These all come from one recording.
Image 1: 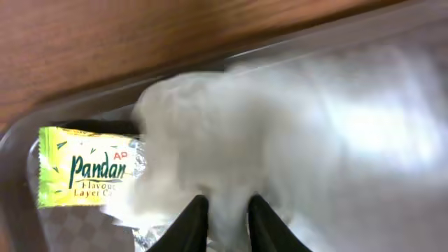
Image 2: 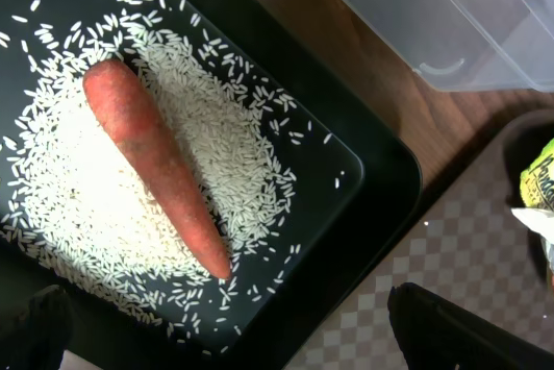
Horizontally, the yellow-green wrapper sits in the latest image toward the right.
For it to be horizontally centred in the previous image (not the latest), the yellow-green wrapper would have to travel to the right.
